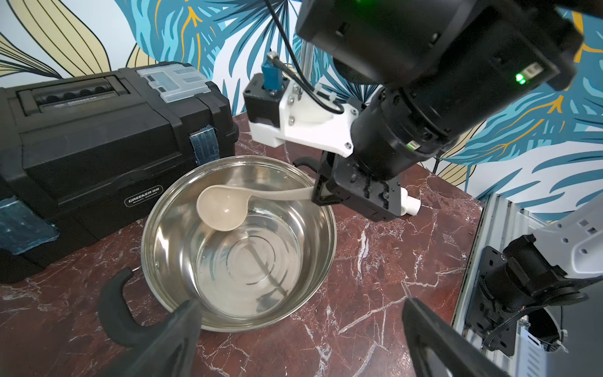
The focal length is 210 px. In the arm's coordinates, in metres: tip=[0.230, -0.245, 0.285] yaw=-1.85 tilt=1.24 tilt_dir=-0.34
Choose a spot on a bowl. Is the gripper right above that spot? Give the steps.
Bowl: at (252, 271)
Spot straight below the gripper: (269, 373)
Offset right in the image ~ -0.044 m
Offset up in the image ~ 0.131 m
Image right, in the arm's axes = (cos(yaw), sin(yaw)) = (cos(-1.85), sin(-1.85)) = (-0.276, -0.961)
Image up, in the arm's axes = (-sin(yaw), cos(yaw)) = (0.961, -0.276)
Move = offset right * image right + offset up * image up = -0.044 * (-0.276, -0.961) + 0.131 * (0.961, -0.276) = (0.138, 0.006) m
Goal = tip + move = (0.230, -0.245) + (0.138, 0.006) = (0.368, -0.239) m
Distance to move = sqrt(0.138**2 + 0.006**2) = 0.138 m
Lined up (within 0.02 m)? 0.138 >= 0.02, so no
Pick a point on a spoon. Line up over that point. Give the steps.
Spoon: at (223, 202)
Spot straight below the gripper: (269, 373)
Offset right in the image ~ -0.108 m
Offset up in the image ~ 0.216 m
Image right, in the arm's axes = (cos(yaw), sin(yaw)) = (cos(-1.85), sin(-1.85)) = (-0.276, -0.961)
Image up, in the arm's axes = (-sin(yaw), cos(yaw)) = (0.961, -0.276)
Move = offset right * image right + offset up * image up = -0.108 * (-0.276, -0.961) + 0.216 * (0.961, -0.276) = (0.237, 0.044) m
Goal = tip + move = (0.230, -0.245) + (0.237, 0.044) = (0.467, -0.201) m
Distance to move = sqrt(0.237**2 + 0.044**2) = 0.241 m
Lined up before moving (within 0.02 m)? 0.241 >= 0.02, so no
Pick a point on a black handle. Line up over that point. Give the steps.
Black handle: at (124, 331)
Spot straight below the gripper: (269, 373)
Offset right in the image ~ -0.145 m
Offset up in the image ~ 0.018 m
Image right, in the arm's axes = (cos(yaw), sin(yaw)) = (cos(-1.85), sin(-1.85)) = (-0.276, -0.961)
Image up, in the arm's axes = (-sin(yaw), cos(yaw)) = (0.961, -0.276)
Move = offset right * image right + offset up * image up = -0.145 * (-0.276, -0.961) + 0.018 * (0.961, -0.276) = (0.057, 0.134) m
Goal = tip + move = (0.230, -0.245) + (0.057, 0.134) = (0.287, -0.111) m
Distance to move = sqrt(0.057**2 + 0.134**2) = 0.146 m
Lined up before moving (within 0.02 m)? 0.146 >= 0.02, so no
